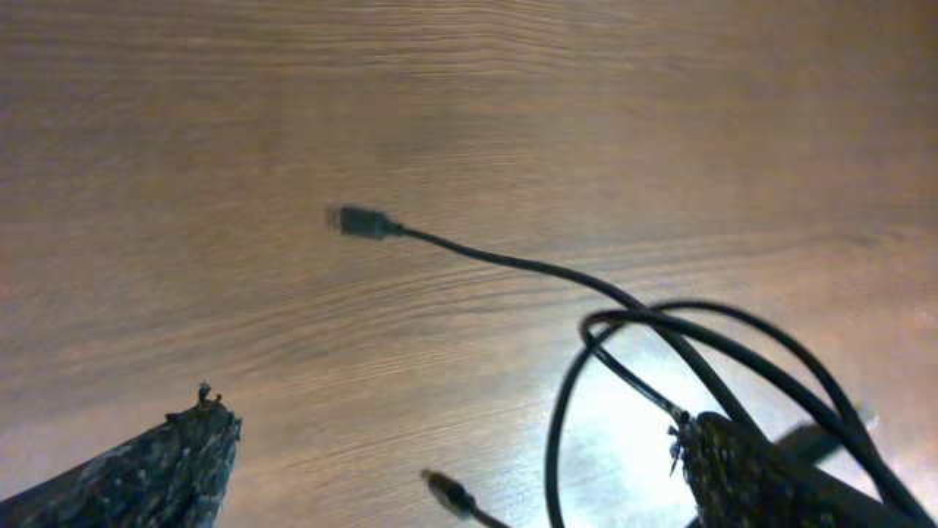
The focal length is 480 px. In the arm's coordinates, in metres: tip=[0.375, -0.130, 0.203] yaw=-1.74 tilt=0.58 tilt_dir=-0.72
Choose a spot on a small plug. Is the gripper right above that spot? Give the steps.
Small plug: at (353, 220)
Going straight down, the gripper lands at: (357, 326)
Error right in the picture ≈ -0.004 m
Error up in the picture ≈ 0.065 m
Picture right, in the arm's axes = (cos(yaw), sin(yaw)) = (cos(-1.74), sin(-1.74)) = (-0.168, -0.986)
Picture up, in the arm's axes = (-sin(yaw), cos(yaw)) = (0.986, -0.168)
Move = error right × picture right + error up × picture up = -0.004 × (-0.168, -0.986) + 0.065 × (0.986, -0.168) = (0.065, -0.007) m
New position = tip + move = (0.375, -0.130) + (0.065, -0.007) = (0.440, -0.137) m
Length of the move = √(0.065² + (-0.007)²) = 0.065 m
Lined up (within 0.02 m)? 0.065 ≥ 0.02, so no
